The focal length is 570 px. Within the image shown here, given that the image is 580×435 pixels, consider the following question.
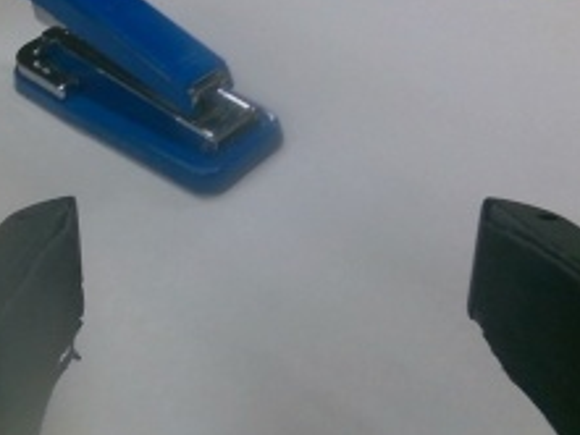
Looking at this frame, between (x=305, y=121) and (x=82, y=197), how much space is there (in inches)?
3.87

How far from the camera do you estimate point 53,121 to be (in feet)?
0.80

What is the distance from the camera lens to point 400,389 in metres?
0.17

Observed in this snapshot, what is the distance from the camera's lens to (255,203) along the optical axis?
213 mm

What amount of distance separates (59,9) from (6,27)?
0.10 m

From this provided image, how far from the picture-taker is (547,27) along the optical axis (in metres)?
0.30

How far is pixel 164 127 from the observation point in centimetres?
22.0

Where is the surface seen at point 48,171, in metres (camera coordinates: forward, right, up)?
(0.221, -0.098, 0.019)

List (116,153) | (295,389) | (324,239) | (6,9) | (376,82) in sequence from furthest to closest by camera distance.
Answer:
(6,9)
(376,82)
(116,153)
(324,239)
(295,389)

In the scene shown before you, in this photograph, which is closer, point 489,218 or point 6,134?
point 489,218

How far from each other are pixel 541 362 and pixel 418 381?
8.4 centimetres

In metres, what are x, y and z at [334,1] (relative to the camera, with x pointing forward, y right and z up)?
(0.321, 0.025, 0.122)

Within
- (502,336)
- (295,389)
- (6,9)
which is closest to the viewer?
(502,336)

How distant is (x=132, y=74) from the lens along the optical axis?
0.23m

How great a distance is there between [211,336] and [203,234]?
0.136 ft

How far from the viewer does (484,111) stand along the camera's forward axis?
253mm

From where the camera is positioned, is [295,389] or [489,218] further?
[295,389]

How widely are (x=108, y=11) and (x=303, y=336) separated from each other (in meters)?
0.14

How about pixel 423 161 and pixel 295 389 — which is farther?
pixel 423 161

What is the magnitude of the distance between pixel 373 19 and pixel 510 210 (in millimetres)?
237

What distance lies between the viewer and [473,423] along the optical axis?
0.16 meters

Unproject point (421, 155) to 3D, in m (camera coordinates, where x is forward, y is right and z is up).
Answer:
(0.232, 0.051, 0.025)

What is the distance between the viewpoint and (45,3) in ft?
0.75
